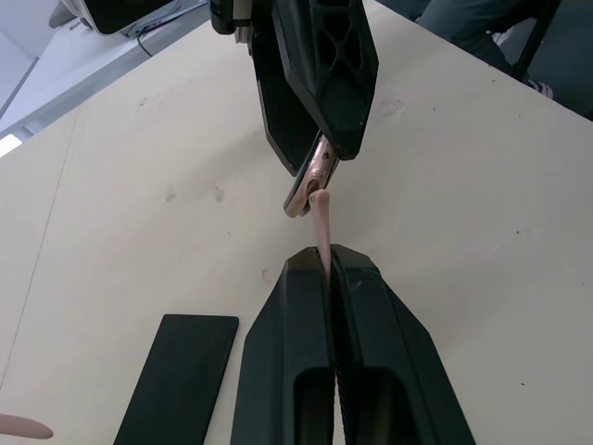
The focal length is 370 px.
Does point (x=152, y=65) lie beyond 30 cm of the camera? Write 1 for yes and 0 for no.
1
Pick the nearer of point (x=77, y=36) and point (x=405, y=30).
Point (x=405, y=30).
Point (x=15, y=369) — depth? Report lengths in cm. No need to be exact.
About 27 cm.
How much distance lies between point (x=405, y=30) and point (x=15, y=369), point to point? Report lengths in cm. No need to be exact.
About 42 cm.
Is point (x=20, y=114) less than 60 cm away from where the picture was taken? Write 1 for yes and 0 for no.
0
